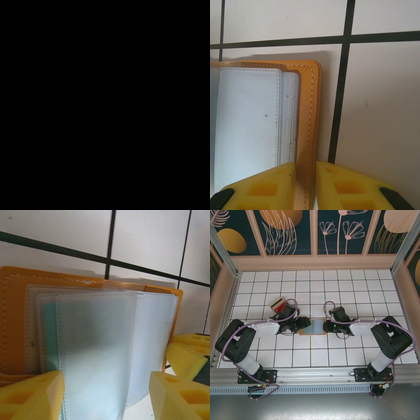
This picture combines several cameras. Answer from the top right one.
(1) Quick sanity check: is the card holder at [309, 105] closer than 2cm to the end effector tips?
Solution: No.
